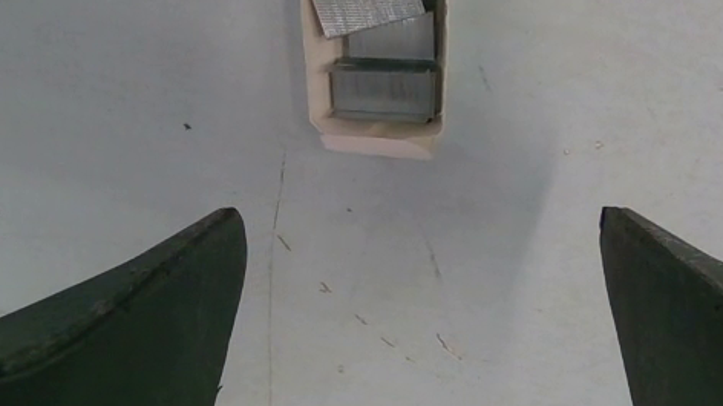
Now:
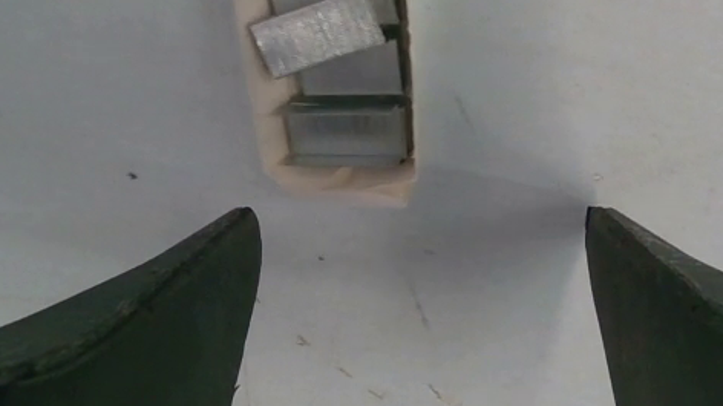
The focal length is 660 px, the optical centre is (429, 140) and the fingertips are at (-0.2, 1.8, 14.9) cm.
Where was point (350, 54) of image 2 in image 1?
[393, 22]
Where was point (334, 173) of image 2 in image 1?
[370, 128]
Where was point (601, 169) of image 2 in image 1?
[601, 137]
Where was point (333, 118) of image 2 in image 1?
[373, 77]
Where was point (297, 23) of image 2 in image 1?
out of view
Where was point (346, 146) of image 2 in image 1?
[382, 104]
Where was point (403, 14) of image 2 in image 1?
out of view
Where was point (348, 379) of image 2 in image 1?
[363, 326]
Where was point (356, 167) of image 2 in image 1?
[389, 123]
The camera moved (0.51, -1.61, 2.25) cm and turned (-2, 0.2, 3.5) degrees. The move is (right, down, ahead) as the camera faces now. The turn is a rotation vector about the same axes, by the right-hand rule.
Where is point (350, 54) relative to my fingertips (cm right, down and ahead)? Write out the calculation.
Same point in image 1: (393, 22)
Lens distortion: small
Corrected for the turn = (393, 22) rotated by (2, -0.2, -3.5) degrees = (383, 1)
Parallax in y = 1 − 54 = -53 px
Pixels from centre = 1 − 140 = -139 px
Depth = (focal length × move down − pixels from centre × move ahead) ÷ parallax = (660 × (-1.61) − (-139) × 2.25) ÷ (-53) = (-1062.6 − (-312.75)) ÷ (-53) = -749.85 ÷ (-53) = 14.1 cm
Right of the camera = (x − centre x) × depth ÷ focal length = (350 − 429) × 14.1 ÷ 660 = -1.7 cm
Down from the camera = (y − centre y) × depth ÷ focal length = (54 − 140) × 14.1 ÷ 660 = -1.8 cm
From the fingertips = (right, down, depth) − fingertips = (-1.7, -1.8, 14.1) − (-0.2, 1.8, 14.9) = (-1.5, -3.6, -0.8) cm
Would the fingertips close on that exact spot? no
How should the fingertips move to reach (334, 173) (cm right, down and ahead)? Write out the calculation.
Same point in image 1: (370, 128)
Lens distortion: small
Corrected for the turn = (370, 128) rotated by (2, -0.2, -3.5) degrees = (366, 109)
Parallax in y = 109 − 173 = -64 px
Pixels from centre = 109 − 140 = -31 px
Depth = (focal length × move down − pixels from centre × move ahead) ÷ parallax = (660 × (-1.61) − (-31) × 2.25) ÷ (-64) = (-1062.6 − (-69.75)) ÷ (-64) = -992.85 ÷ (-64) = 15.5 cm
Right of the camera = (x − centre x) × depth ÷ focal length = (334 − 429) × 15.5 ÷ 660 = -2.2 cm
Down from the camera = (y − centre y) × depth ÷ focal length = (173 − 140) × 15.5 ÷ 660 = 0.8 cm
From the fingertips = (right, down, depth) − fingertips = (-2.2, 0.8, 15.5) − (-0.2, 1.8, 14.9) = (-2.0, -1.0, 0.6) cm
Would the fingertips close on that exact spot? maybe
